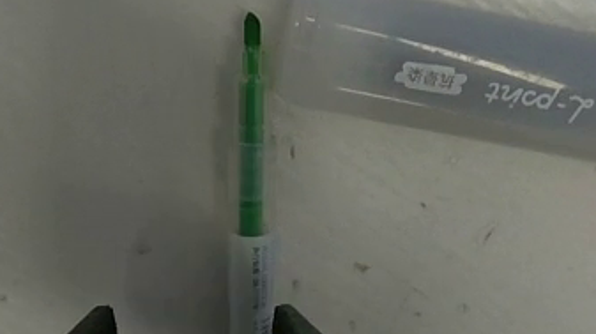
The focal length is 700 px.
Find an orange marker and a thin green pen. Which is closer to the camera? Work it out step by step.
Orange marker: pixel (506, 92), depth: about 13.1 cm
Thin green pen: pixel (246, 251), depth: about 15.3 cm
Compare the depths: 13.1 < 15.3
Closer to the camera: orange marker
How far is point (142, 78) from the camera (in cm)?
14.2
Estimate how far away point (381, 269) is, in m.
0.162
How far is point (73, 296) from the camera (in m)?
0.164
